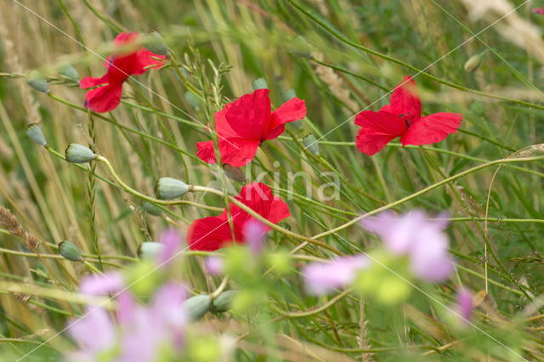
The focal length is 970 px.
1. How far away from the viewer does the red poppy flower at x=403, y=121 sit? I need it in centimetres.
56.6
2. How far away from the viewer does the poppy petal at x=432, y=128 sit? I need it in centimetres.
55.1
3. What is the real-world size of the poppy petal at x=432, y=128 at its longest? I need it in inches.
1.5
